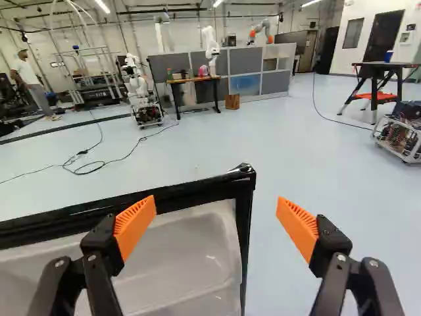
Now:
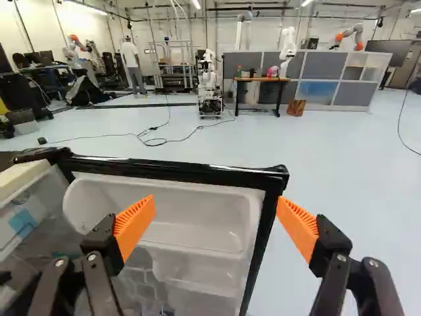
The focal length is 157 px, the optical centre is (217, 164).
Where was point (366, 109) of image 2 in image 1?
[287, 94]
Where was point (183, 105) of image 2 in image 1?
[115, 118]
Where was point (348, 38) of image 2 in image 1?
[260, 33]
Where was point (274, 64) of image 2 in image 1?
[203, 64]
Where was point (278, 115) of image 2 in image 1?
[219, 111]
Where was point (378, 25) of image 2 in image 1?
[280, 20]
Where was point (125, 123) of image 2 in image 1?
[42, 154]
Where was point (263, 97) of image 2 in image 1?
[200, 97]
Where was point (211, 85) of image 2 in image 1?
[143, 92]
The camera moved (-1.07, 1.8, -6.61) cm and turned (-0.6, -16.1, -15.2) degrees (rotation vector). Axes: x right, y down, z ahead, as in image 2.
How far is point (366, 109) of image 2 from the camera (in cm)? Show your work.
In image 1: (287, 94)
Lens distortion: small
Corrected for the turn = (287, 94) rotated by (0.6, 16.1, 15.2) degrees = (371, 109)
Disparity in x = 371 - 366 = 5 px, too small to triangulate
Estimated depth ≈ 354.0 cm
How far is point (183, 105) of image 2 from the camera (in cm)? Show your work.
In image 1: (115, 118)
Lens distortion: small
Corrected for the turn = (115, 118) rotated by (0.6, 16.1, 15.2) degrees = (182, 105)
Disparity in x = 182 - 183 = -1 px, too small to triangulate
Estimated depth ≈ 413.1 cm
